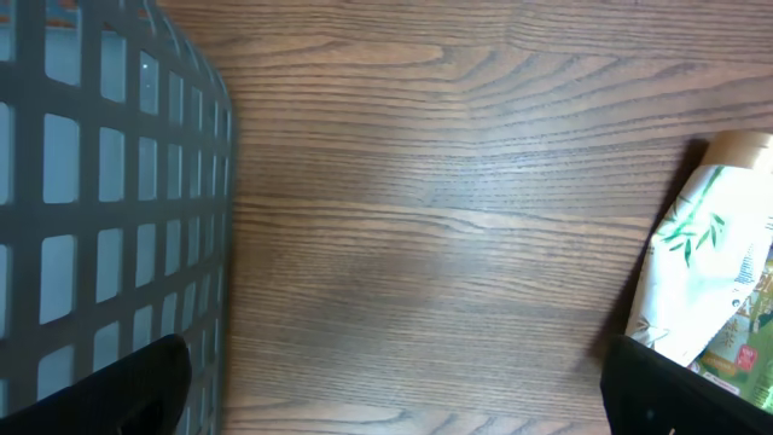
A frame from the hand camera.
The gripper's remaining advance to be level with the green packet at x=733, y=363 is 125 mm.
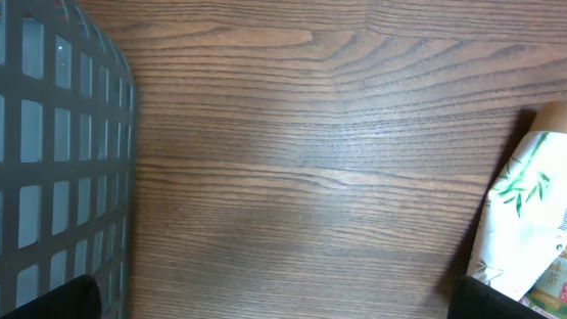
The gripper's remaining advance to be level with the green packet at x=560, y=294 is 129 mm.
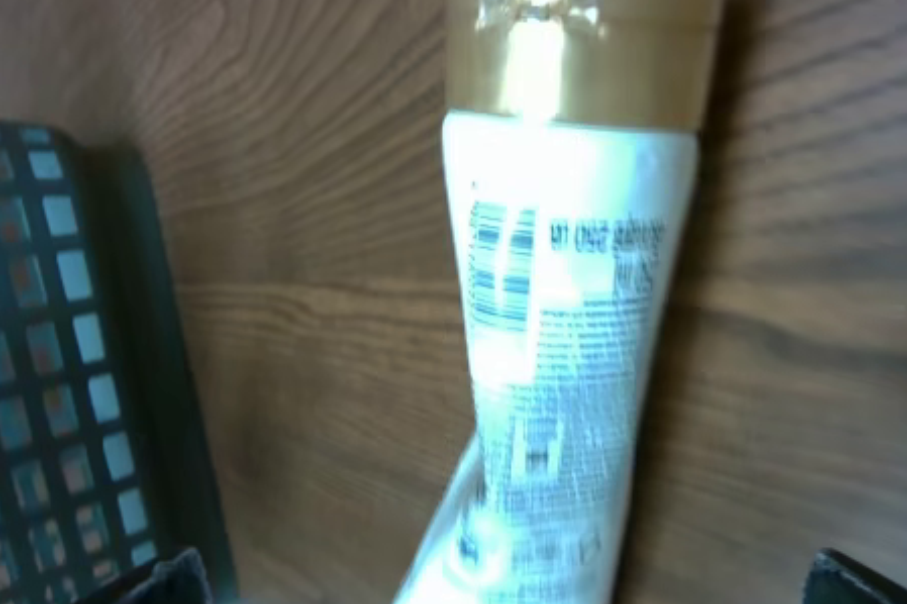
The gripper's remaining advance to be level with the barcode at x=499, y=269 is 36 mm.
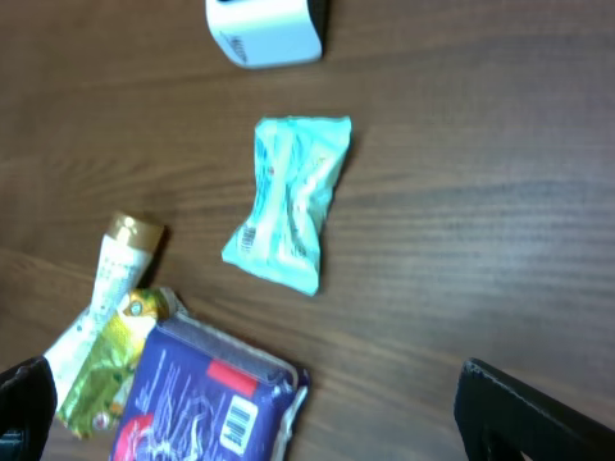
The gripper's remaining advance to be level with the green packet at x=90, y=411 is 177 mm.
